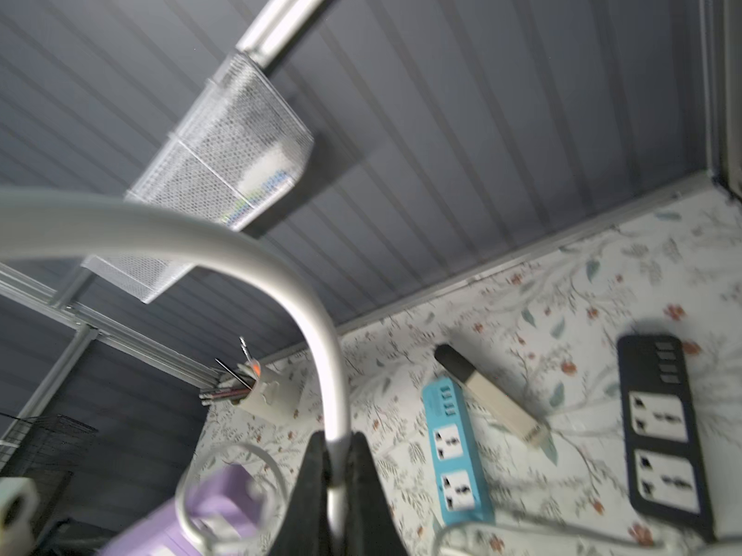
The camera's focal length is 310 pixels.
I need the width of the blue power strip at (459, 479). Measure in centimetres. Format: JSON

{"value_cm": 5.4}

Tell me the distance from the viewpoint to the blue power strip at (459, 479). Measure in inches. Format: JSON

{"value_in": 14.3}

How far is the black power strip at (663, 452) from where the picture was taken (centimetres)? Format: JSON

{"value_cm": 27.2}

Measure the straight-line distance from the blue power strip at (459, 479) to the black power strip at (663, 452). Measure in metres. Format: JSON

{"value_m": 0.188}

